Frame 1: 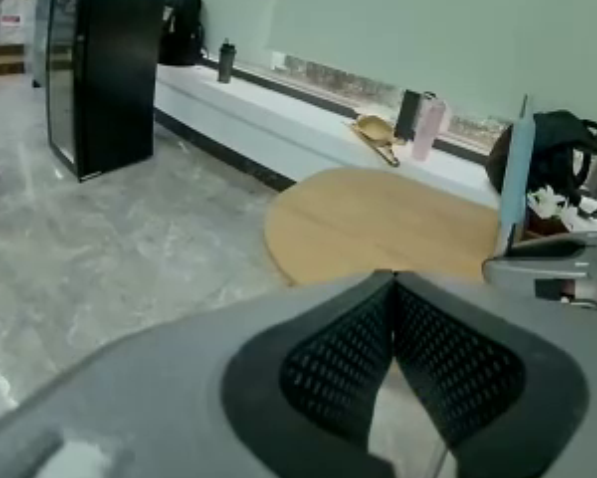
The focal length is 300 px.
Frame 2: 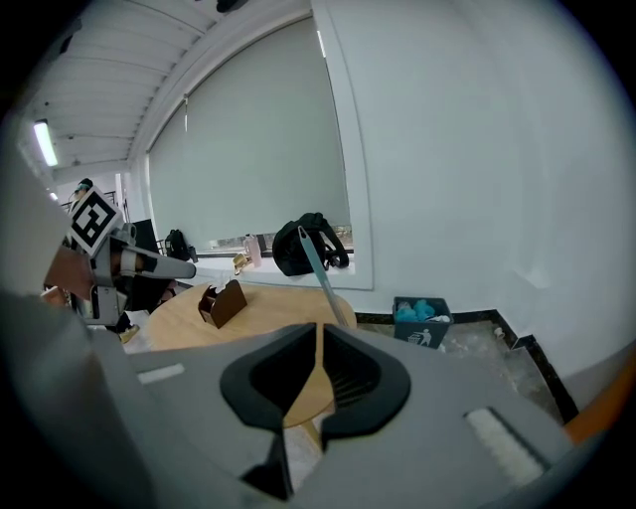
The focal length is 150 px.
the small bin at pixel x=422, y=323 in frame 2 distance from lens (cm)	52
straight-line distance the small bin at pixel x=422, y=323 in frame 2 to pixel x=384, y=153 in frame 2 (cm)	76
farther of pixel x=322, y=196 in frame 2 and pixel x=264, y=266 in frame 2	pixel x=264, y=266 in frame 2
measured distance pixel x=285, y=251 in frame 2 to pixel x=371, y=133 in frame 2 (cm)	76
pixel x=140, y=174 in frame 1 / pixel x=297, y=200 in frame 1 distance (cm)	109
